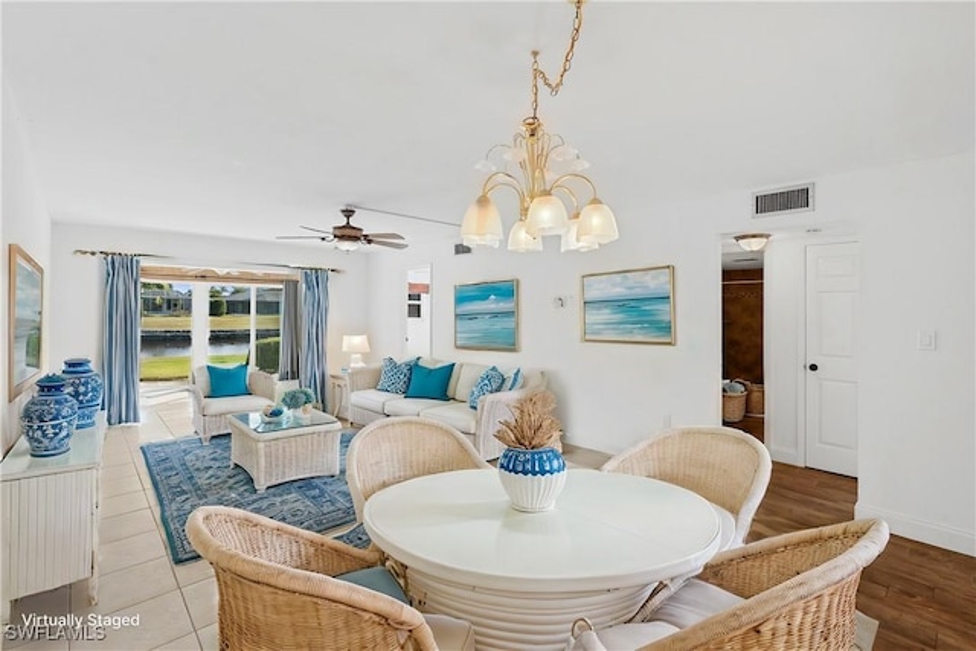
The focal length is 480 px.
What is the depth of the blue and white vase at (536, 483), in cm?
150.9
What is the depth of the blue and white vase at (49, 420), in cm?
229.1
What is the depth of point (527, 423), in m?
1.554
